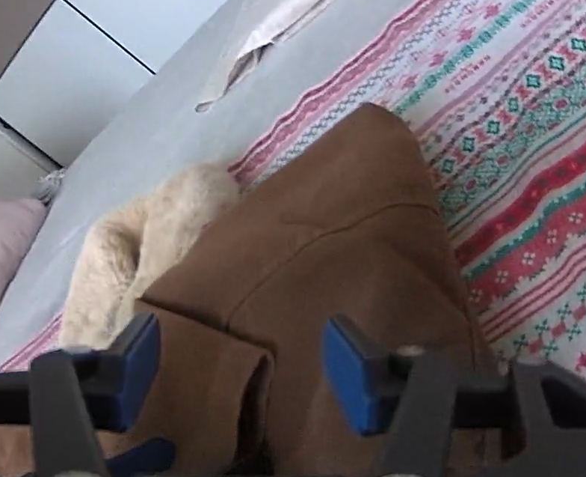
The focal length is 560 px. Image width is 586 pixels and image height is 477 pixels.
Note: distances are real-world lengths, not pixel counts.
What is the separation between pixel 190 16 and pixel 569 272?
7.018 feet

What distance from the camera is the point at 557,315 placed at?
0.663 feet

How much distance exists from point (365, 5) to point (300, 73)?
0.351ft

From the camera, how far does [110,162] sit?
1.17m

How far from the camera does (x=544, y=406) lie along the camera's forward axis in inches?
3.01

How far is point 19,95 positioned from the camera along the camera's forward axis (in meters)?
2.34

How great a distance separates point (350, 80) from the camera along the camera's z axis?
1.599 ft

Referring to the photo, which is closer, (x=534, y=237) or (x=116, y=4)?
(x=534, y=237)

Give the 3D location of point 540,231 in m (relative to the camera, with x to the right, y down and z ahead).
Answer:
(0.110, -0.002, 0.232)

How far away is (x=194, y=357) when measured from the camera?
0.27 metres

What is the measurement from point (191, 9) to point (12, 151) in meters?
1.14

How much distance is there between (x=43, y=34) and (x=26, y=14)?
0.12 metres

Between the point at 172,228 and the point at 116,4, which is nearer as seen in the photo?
the point at 172,228

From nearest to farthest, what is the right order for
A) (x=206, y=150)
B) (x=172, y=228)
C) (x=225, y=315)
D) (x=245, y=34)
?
(x=225, y=315) → (x=172, y=228) → (x=206, y=150) → (x=245, y=34)

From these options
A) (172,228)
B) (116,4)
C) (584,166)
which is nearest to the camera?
(584,166)

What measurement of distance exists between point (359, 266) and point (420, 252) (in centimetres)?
2.7

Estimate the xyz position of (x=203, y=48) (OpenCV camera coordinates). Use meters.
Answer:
(-0.190, -0.411, 1.152)

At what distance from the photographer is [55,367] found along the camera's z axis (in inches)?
3.46

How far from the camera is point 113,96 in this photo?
2.33 metres

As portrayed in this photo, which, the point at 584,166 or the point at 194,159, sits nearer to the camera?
the point at 584,166

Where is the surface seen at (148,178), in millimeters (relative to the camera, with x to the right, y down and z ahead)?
(-220, -91, 831)

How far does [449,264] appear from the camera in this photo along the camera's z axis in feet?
0.75

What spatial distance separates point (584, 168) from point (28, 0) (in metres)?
2.39
